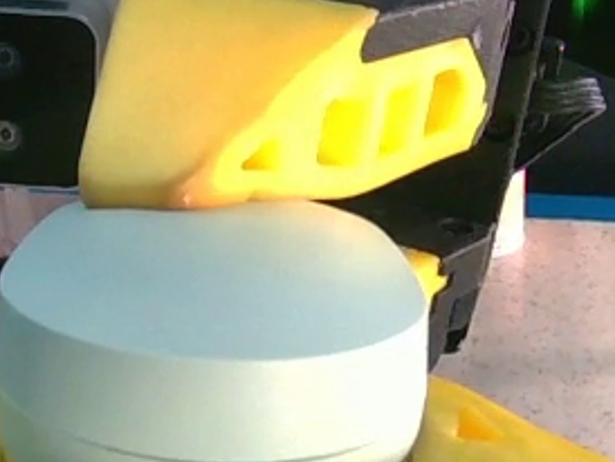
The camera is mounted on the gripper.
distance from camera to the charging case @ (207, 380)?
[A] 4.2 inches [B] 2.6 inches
B
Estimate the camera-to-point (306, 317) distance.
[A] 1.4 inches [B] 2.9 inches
B
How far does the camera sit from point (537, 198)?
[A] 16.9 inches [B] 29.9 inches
B
